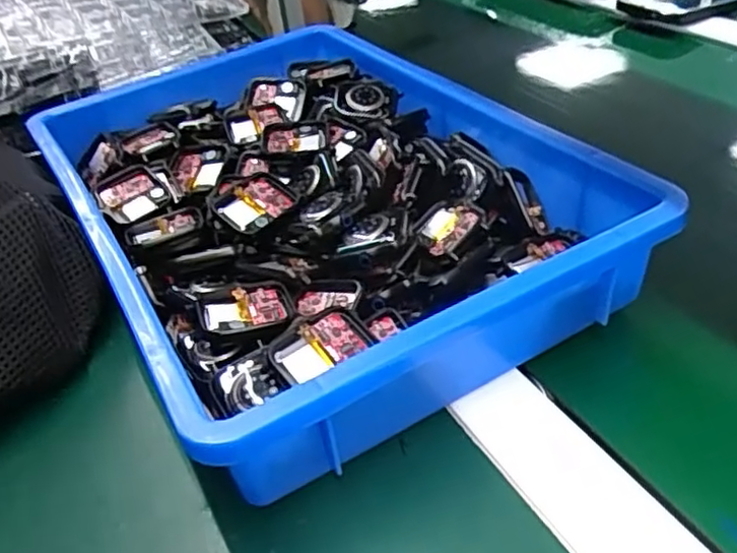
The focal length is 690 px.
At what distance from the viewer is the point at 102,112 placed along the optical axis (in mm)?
518

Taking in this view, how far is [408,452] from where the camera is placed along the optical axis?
1.010 feet

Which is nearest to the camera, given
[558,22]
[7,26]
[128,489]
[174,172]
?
[128,489]

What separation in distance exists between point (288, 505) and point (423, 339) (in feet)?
0.303

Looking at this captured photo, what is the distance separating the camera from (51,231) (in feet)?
1.228

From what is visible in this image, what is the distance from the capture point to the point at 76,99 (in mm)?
520

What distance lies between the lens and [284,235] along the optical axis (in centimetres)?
38.2

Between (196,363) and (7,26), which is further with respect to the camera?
(7,26)

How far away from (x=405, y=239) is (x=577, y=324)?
0.096 m

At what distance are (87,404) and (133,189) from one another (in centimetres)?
13.6

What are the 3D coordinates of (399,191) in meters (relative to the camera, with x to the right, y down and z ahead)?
(0.017, -0.047, 0.388)

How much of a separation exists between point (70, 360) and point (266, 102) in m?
0.237

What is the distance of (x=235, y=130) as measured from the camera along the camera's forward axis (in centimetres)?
48.5

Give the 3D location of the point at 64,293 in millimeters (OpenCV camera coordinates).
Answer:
(-165, 9, 376)

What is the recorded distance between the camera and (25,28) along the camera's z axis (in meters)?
0.512

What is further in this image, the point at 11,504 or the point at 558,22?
the point at 558,22

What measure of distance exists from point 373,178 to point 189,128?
17.5 cm

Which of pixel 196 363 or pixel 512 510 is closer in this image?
pixel 512 510

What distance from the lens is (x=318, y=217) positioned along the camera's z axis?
15.04 inches

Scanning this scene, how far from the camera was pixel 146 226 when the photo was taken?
1.310 feet

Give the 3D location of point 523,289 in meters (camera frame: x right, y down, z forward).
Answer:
(0.065, 0.005, 0.289)

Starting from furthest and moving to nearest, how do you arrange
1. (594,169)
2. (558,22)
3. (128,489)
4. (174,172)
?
(558,22), (174,172), (594,169), (128,489)
